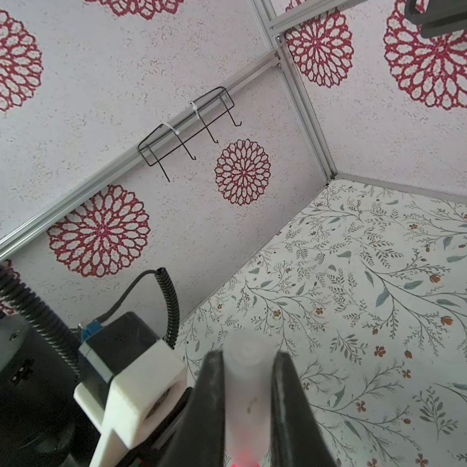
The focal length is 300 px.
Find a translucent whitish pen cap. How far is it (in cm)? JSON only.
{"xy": [247, 350], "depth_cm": 8.6}
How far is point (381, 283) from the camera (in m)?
0.543
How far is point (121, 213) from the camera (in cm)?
69.3
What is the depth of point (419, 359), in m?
0.420
